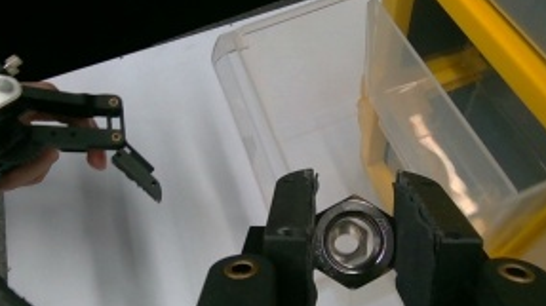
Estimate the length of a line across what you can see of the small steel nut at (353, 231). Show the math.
True span: about 2.0 cm
Opposite edges: (353, 196), (353, 287)
Apparent span = 287 - 196 = 91 px
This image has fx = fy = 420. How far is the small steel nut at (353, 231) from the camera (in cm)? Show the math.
Distance = focal length * true span / apparent span = 420 * 2.0 / 91 = 9.2 cm
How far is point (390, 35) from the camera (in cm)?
18.4
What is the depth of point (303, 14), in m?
0.186
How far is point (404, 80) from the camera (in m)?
0.190
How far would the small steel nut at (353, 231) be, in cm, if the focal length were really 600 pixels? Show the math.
Distance = focal length * true span / apparent span = 600 * 2.0 / 91 = 13.2 cm
